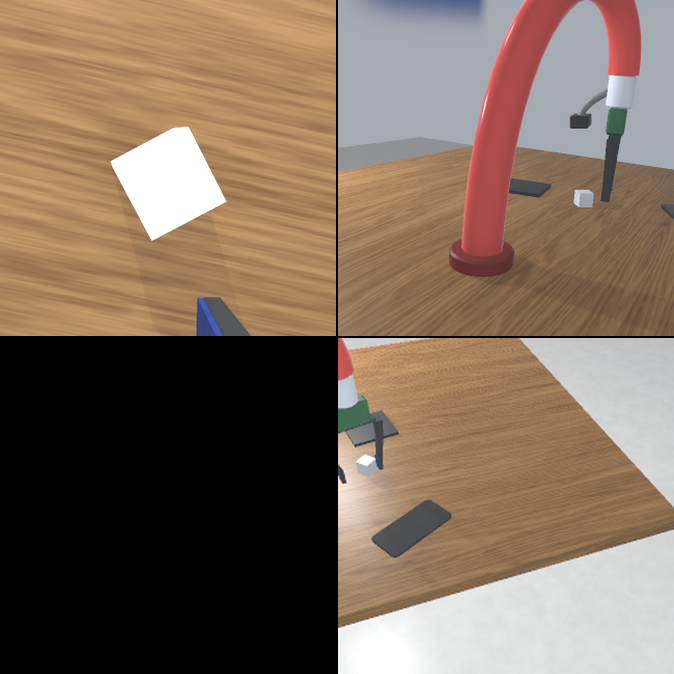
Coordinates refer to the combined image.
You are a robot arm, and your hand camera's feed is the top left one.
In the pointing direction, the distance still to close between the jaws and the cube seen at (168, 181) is 0.007m.
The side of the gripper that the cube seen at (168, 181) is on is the right.
